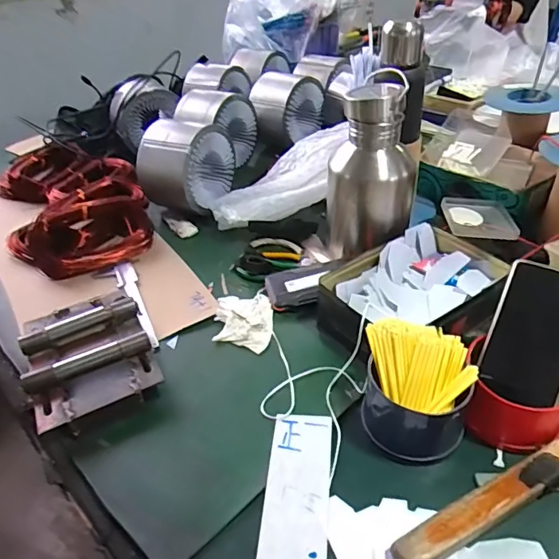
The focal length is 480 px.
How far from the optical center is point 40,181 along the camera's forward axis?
3.444ft

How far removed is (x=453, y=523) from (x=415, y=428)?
8.6 cm

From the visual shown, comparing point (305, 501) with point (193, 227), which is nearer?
point (305, 501)

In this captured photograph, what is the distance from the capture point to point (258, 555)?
0.40 meters

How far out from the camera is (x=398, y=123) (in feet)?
2.10

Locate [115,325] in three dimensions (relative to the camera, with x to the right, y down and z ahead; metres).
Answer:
(-0.215, 0.060, 0.628)

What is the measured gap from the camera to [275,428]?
49.9cm

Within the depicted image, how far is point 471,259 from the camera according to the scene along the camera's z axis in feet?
2.10

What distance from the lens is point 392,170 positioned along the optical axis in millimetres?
663

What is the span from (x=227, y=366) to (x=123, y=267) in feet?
0.96

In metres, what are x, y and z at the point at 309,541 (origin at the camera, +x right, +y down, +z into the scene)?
(0.025, 0.224, 0.409)

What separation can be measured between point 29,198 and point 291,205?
0.61 metres

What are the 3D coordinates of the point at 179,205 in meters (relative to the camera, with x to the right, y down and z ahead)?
(-0.187, -0.138, 0.897)

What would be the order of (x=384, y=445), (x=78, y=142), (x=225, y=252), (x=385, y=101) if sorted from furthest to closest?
(x=78, y=142), (x=225, y=252), (x=385, y=101), (x=384, y=445)

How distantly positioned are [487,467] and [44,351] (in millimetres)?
509

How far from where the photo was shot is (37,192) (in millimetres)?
1055

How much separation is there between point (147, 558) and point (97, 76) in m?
1.79

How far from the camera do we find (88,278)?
77.0cm

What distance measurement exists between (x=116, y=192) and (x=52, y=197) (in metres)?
0.16

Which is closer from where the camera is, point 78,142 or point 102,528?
point 102,528

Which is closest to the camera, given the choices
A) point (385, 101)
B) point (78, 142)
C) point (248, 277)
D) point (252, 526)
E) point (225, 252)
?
point (252, 526)

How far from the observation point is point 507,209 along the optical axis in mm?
772

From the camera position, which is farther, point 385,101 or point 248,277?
point 248,277
